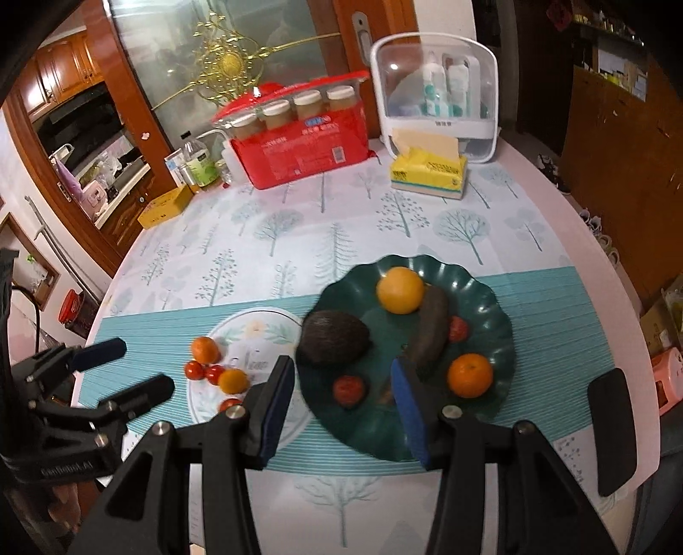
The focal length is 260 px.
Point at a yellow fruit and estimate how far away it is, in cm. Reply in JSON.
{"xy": [401, 287], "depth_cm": 27.6}
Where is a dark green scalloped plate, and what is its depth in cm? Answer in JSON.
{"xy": [371, 428], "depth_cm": 23.2}
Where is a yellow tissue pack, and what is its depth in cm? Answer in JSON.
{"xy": [418, 170], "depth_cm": 40.6}
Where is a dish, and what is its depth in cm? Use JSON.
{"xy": [252, 338], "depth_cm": 33.4}
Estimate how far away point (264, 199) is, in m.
0.538
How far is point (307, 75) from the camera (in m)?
0.518
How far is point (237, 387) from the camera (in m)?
0.276
